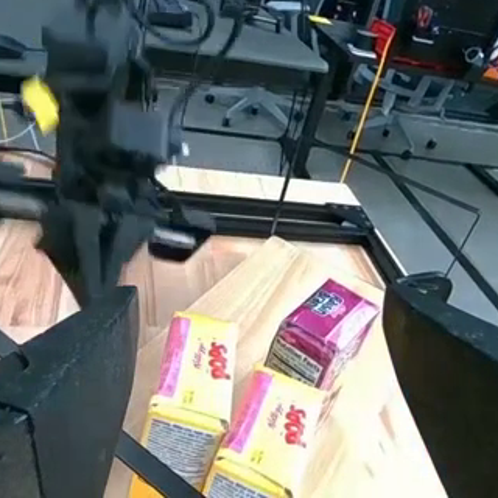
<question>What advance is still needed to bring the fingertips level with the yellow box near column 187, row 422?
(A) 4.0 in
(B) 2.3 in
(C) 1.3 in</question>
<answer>A</answer>
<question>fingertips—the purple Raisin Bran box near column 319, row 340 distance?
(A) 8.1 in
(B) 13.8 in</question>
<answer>A</answer>
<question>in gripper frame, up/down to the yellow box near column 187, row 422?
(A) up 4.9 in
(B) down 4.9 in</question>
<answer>B</answer>
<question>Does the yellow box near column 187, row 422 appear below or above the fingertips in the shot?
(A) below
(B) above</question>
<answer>A</answer>
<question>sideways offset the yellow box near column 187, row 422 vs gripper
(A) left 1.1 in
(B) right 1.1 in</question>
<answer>A</answer>
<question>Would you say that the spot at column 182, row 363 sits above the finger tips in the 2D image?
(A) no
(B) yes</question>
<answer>A</answer>
